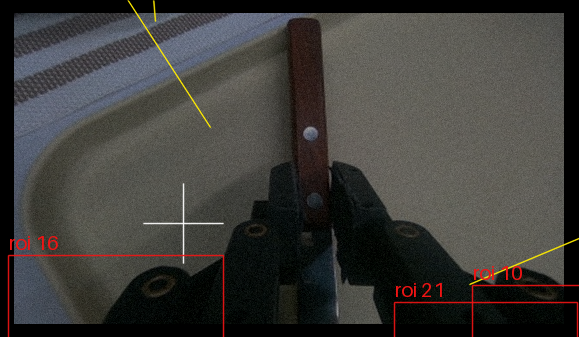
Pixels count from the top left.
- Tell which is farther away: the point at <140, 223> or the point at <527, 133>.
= point at <527, 133>
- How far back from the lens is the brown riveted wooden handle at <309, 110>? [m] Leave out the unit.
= 0.099
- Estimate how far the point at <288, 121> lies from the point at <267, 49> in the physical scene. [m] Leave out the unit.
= 0.039
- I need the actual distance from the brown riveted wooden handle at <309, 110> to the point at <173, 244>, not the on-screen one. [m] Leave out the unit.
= 0.071
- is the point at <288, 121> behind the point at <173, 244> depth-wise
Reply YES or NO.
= YES
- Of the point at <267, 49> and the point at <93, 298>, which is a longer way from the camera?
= point at <267, 49>
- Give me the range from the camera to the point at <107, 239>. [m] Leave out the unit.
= 0.103
